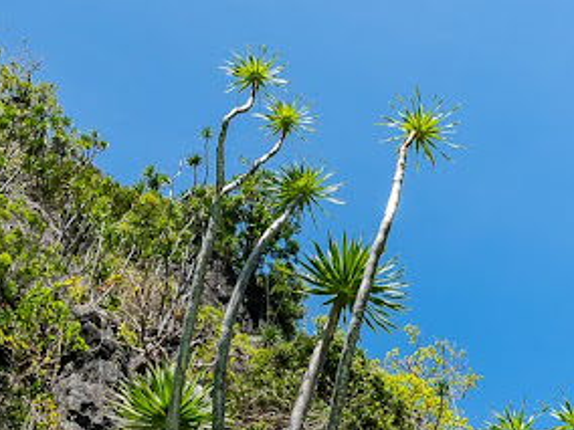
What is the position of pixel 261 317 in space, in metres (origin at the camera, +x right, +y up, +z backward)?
(-0.79, -3.25, -30.53)

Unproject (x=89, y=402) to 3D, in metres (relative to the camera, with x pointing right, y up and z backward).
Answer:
(-3.73, -3.57, -18.44)

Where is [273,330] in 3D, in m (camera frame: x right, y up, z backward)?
(-0.33, -2.91, -24.50)

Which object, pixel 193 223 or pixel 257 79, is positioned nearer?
pixel 257 79

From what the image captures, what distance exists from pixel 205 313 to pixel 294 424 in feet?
44.6

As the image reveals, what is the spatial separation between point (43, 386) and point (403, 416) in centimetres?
775

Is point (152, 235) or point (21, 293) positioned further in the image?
point (152, 235)

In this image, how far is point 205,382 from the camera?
21565mm

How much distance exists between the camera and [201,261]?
37.3 ft

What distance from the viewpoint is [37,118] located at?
94.9 feet

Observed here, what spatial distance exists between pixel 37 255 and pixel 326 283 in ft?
34.9

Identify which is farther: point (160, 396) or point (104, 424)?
point (104, 424)

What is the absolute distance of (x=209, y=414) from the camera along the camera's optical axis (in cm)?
1189

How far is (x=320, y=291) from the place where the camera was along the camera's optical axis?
12096mm

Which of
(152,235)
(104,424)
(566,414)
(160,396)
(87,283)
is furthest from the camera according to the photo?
(152,235)

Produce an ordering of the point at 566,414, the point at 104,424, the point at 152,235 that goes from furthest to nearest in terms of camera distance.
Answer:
the point at 152,235
the point at 104,424
the point at 566,414

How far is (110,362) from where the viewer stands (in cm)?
1996

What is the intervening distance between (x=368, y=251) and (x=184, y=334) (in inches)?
98.2

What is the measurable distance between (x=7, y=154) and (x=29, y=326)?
10885 mm

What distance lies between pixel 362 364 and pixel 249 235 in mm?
9200

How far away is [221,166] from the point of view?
1189 cm

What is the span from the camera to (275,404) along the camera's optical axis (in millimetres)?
20621

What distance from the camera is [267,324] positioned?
28.4 m
